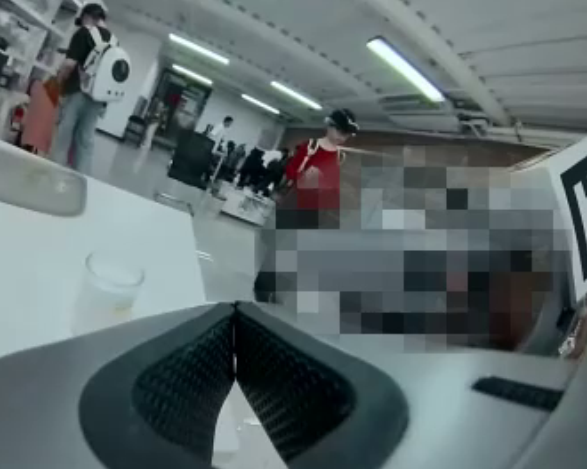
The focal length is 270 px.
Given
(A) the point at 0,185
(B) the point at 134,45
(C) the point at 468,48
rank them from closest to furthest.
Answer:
(A) the point at 0,185 → (C) the point at 468,48 → (B) the point at 134,45

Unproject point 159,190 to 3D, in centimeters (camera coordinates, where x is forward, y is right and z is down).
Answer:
(337.9, -184.0, -55.0)

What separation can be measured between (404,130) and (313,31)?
8.002ft

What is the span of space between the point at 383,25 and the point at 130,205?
322.8 cm

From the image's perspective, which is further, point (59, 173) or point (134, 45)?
point (134, 45)

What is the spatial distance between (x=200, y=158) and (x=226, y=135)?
1716 mm

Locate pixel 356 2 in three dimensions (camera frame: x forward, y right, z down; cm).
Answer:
(216.0, 78.5, -232.6)

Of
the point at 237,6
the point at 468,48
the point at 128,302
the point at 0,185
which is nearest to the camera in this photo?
the point at 128,302

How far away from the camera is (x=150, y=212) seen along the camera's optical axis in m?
0.598

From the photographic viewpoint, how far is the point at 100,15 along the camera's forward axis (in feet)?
4.364

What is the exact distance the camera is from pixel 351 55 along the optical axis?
3383mm

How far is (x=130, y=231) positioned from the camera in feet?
1.507

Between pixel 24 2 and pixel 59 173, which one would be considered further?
pixel 24 2

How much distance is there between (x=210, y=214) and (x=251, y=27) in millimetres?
2847

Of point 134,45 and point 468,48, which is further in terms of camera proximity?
point 134,45

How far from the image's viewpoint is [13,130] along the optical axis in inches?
76.41

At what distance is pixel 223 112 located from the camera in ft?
14.359

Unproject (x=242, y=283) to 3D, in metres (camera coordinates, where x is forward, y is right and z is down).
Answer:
(2.359, -0.428, 0.434)

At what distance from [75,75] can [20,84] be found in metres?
1.307

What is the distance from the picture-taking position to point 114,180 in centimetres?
287.9

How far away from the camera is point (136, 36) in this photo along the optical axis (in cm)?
341.5

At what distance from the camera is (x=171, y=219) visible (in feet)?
2.065

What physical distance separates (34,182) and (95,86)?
1561mm
